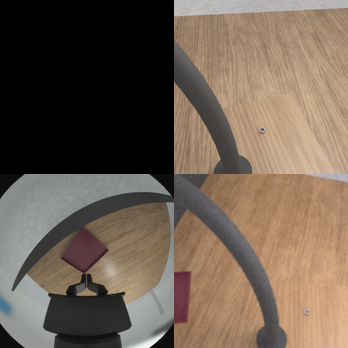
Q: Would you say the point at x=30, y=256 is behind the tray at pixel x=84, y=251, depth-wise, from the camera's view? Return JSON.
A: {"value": false}
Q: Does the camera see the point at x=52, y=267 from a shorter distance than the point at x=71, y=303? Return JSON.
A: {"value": false}
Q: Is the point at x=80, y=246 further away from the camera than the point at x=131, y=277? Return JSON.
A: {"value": false}
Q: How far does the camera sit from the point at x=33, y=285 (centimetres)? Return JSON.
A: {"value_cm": 163}
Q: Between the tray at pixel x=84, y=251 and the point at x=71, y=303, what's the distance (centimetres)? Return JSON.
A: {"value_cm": 26}
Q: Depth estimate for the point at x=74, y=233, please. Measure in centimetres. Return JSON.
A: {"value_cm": 26}
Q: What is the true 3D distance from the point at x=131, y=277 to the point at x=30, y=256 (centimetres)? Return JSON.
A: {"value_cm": 56}
